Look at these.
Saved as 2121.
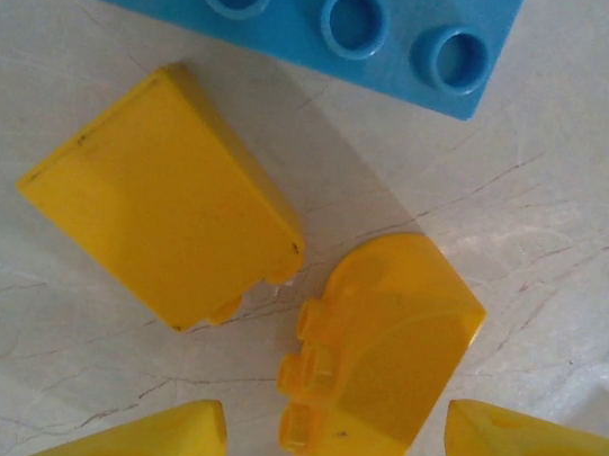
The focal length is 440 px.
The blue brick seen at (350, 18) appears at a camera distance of 2.4 inches.
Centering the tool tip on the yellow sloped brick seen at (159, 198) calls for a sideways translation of 1.2 inches left.
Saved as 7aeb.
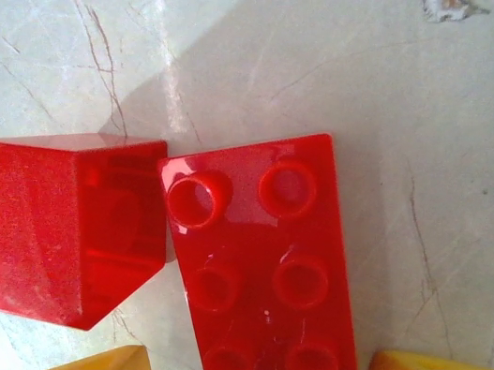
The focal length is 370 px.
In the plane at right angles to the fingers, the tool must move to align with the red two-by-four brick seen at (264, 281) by 0.0 inches left and 1.3 inches up.
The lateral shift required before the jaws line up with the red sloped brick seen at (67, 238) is 1.3 inches left.
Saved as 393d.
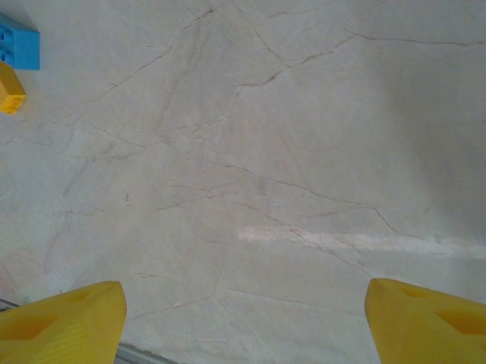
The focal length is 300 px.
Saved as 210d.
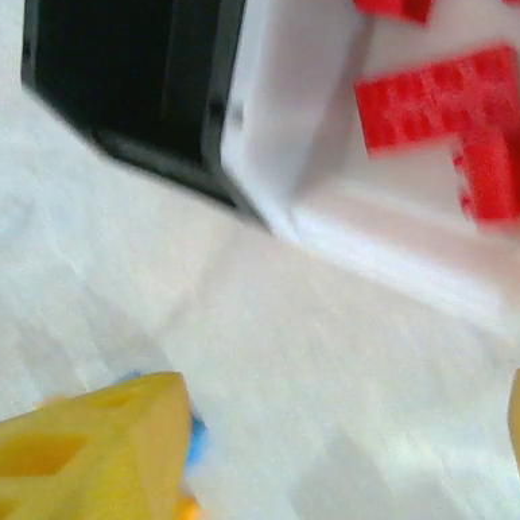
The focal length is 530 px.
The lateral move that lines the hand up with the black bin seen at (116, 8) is 4.4 inches left.
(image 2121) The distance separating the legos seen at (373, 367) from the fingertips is 1.0 inches.
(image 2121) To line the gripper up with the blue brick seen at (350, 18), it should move 0.1 inches right and 3.0 inches up.
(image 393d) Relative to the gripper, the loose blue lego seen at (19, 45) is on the left.
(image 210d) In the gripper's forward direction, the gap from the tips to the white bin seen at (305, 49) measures 5.2 inches.
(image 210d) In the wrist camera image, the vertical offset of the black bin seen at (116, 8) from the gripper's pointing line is 1.7 inches up.
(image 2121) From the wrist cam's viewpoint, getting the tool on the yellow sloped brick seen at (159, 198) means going up.
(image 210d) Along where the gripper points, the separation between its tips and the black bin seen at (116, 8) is 8.0 inches.
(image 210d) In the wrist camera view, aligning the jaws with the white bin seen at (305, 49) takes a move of 0.6 inches left and 1.4 inches up.
